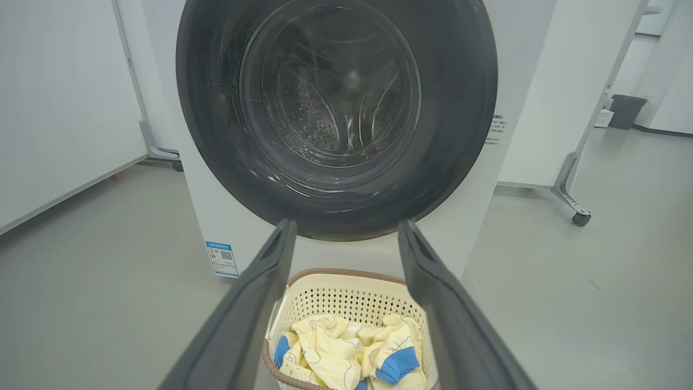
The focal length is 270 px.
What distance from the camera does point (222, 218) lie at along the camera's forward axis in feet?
1.888

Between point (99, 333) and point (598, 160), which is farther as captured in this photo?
point (598, 160)

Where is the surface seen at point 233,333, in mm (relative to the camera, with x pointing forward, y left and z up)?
(64, 27, -35)

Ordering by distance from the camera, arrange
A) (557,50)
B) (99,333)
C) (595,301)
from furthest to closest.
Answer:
1. (557,50)
2. (595,301)
3. (99,333)

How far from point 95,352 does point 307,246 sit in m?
0.478

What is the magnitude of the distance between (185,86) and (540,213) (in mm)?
1254

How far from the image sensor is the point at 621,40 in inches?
33.47

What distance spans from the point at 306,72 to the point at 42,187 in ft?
3.238

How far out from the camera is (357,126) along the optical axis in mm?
502

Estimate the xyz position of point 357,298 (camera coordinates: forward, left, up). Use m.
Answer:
(0.580, -0.028, -0.241)

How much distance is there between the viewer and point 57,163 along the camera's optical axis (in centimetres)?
85.5

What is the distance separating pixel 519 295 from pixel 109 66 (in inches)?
62.95

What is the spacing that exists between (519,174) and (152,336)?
1.325m

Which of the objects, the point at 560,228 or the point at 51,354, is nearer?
the point at 51,354

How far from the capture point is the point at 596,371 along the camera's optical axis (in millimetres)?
529

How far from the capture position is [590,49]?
2.866 ft

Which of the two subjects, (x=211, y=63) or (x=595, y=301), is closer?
(x=211, y=63)

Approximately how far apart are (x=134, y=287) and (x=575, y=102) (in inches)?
60.01

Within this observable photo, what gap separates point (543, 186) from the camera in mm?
1126

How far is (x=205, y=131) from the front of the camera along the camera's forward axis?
45.2 cm

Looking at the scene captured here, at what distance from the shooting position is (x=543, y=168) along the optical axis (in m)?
1.092

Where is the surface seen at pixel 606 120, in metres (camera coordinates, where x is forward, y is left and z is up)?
(2.442, -2.480, 0.634)

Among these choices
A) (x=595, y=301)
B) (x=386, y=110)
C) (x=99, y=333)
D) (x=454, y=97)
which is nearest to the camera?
(x=454, y=97)
